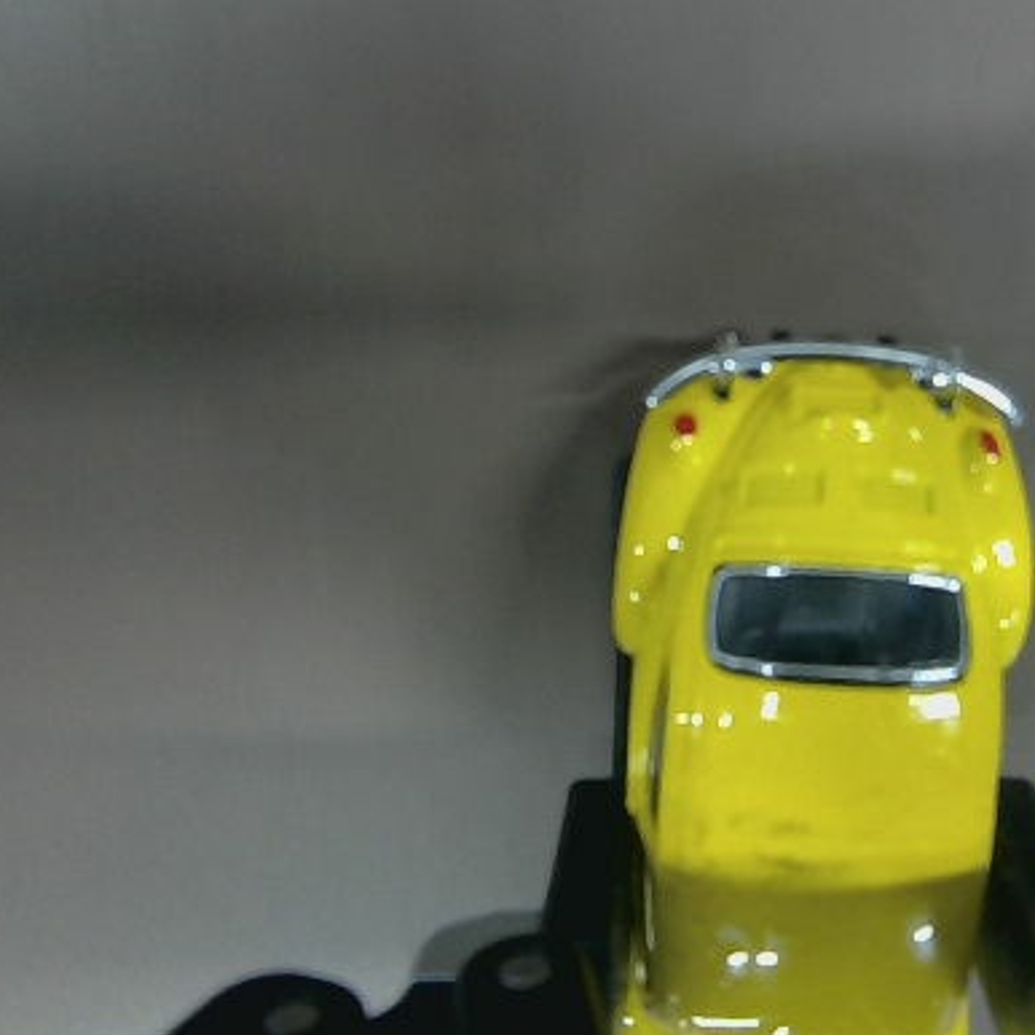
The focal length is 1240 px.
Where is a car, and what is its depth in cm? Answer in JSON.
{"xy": [827, 540], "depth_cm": 13.0}
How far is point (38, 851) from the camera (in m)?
0.172
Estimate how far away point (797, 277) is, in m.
0.145
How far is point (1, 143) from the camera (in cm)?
14.1
